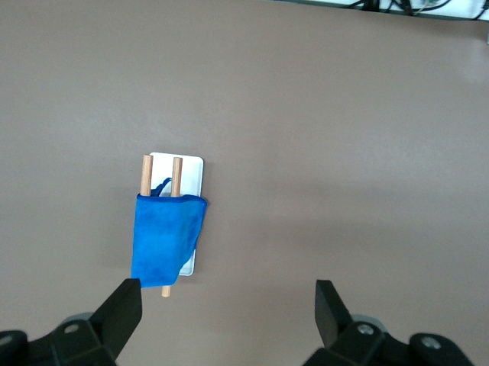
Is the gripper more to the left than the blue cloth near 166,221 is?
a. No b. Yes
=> a.
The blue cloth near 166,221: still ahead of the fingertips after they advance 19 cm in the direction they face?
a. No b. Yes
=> b.
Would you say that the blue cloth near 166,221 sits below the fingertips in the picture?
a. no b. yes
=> a.
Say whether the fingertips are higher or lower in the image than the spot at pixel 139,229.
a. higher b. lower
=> b.
